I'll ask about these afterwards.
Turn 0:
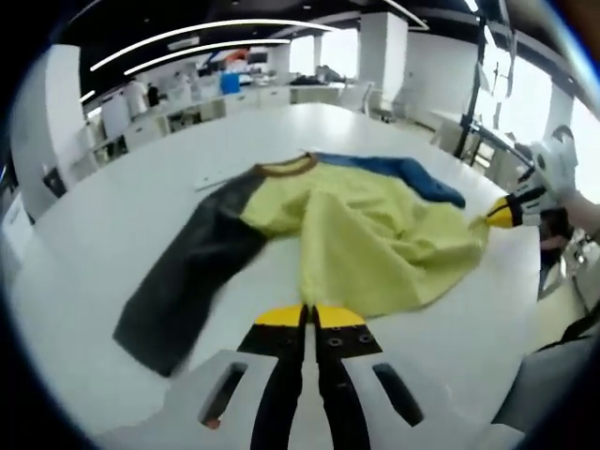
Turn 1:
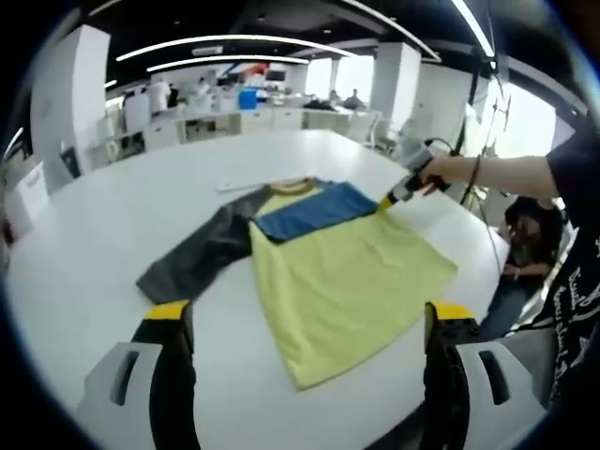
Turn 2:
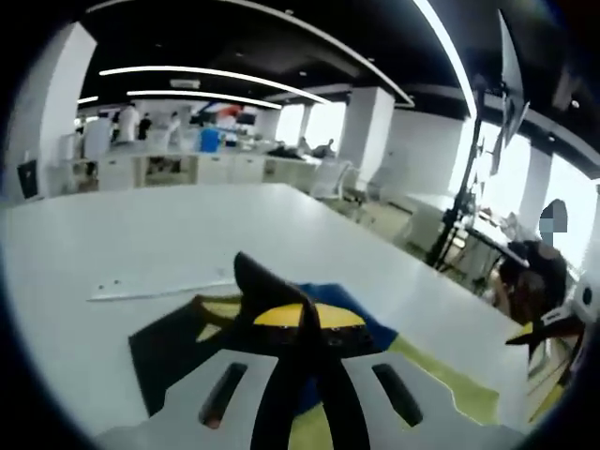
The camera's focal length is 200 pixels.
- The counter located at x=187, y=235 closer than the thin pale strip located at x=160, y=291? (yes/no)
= no
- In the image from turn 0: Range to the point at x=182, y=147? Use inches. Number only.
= 20.5
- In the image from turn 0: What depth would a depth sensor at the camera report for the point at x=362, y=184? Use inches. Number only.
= 13.6
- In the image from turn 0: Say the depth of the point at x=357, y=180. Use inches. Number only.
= 13.9
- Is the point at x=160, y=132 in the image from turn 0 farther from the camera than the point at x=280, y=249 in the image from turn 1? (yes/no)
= yes
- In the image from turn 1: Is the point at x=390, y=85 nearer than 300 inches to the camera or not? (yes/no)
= yes
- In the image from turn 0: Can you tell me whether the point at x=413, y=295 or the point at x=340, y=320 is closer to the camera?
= point at x=340, y=320
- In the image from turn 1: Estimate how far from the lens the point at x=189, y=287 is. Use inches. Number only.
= 9.5
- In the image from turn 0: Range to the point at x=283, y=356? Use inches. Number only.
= 2.5
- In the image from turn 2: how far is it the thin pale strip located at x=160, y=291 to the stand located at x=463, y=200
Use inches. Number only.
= 34.8
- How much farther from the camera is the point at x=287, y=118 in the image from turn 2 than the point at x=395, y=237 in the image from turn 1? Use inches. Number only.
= 213.5
